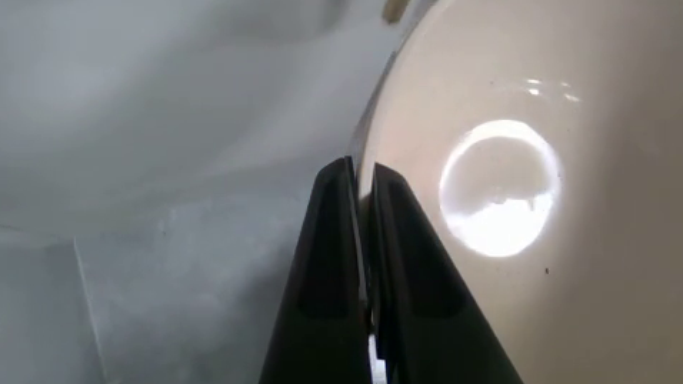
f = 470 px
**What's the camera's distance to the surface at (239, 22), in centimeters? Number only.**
22.3

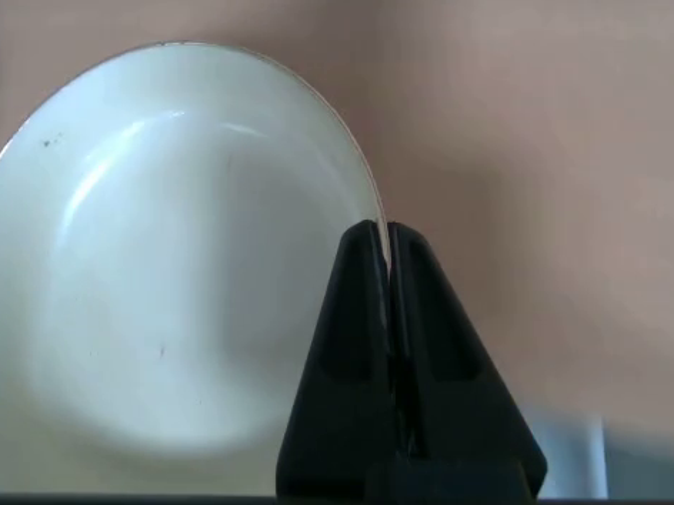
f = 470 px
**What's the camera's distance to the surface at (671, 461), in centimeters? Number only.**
13.2

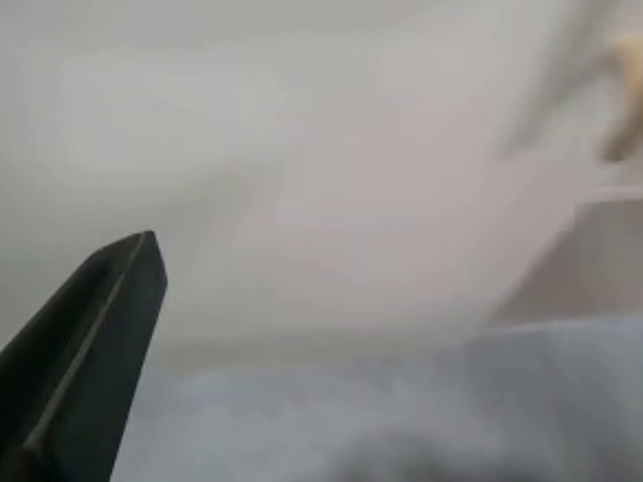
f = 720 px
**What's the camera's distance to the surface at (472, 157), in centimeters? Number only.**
28.6

